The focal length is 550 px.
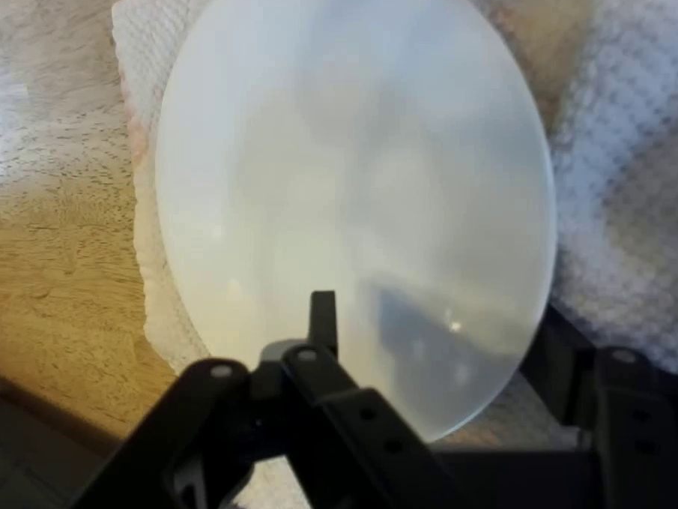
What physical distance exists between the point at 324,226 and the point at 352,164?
2.5 cm

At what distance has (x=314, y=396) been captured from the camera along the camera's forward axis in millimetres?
103

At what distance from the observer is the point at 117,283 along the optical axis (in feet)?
1.056

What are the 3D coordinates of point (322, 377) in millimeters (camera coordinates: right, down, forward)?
(-3, 26, 114)

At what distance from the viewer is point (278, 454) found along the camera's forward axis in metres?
0.120

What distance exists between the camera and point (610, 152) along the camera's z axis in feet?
0.461

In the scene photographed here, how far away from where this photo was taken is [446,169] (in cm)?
15.3

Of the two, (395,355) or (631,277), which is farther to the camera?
(395,355)

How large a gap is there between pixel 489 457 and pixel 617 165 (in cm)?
8.5

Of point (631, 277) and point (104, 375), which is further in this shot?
point (104, 375)

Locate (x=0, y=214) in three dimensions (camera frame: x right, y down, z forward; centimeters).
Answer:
(-25.2, -3.0, 40.4)

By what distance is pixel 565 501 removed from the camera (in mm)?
85

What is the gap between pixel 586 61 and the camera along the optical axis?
0.144 meters

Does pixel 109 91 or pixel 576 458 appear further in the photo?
pixel 109 91

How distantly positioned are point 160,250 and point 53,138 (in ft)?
0.428

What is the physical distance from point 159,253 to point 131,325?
0.075m

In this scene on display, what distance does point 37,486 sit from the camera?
314 millimetres
